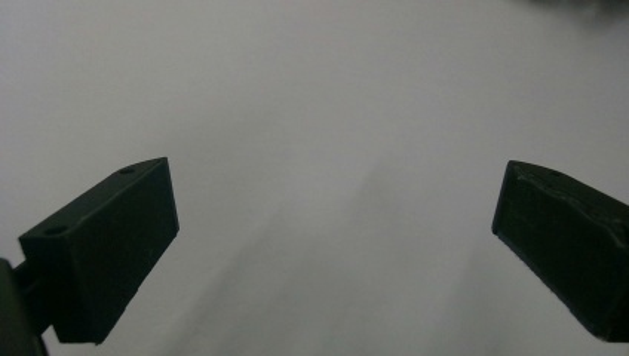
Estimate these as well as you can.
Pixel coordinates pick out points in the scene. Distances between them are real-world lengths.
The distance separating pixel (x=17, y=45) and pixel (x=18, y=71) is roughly 2.4cm.
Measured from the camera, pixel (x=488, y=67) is 20.3cm away.
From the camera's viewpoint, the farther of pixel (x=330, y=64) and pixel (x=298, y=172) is pixel (x=330, y=64).
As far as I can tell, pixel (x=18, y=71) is 17.8cm from the camera.
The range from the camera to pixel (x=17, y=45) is 18.9cm.
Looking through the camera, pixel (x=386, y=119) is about 17.8cm away.
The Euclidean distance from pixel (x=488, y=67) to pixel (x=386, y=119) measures 8.4cm.
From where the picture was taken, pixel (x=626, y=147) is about 18.0cm away.
